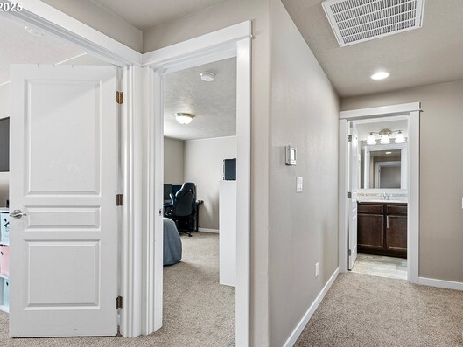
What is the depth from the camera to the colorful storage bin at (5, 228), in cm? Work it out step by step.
Edge pixels: (5, 211), (4, 244)
Physical size across the line of sight: about 29.2 cm
Apparent size = sqrt((5 - 4)^2 + (244 - 211)^2) = 33 px
Focal length: about 260 px
Depth = focal length * physical size / apparent size = 260 * 29.2 / 33 = 230.1 cm
